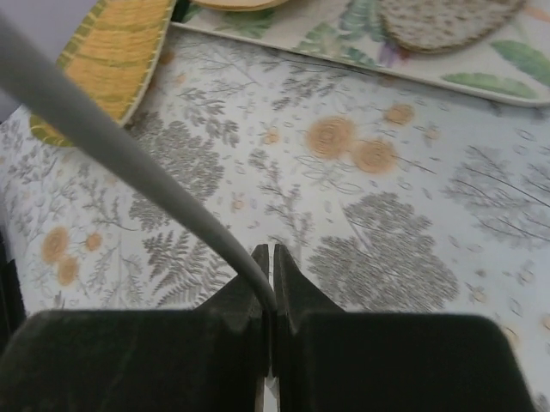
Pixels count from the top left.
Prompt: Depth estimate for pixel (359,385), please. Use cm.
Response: 2.9 cm

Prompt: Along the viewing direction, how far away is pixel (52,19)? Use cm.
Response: 46.1 cm

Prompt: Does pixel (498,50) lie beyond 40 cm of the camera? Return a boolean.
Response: false

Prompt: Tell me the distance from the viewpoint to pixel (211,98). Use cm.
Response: 33.9 cm

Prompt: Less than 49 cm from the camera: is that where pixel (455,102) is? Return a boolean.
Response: true

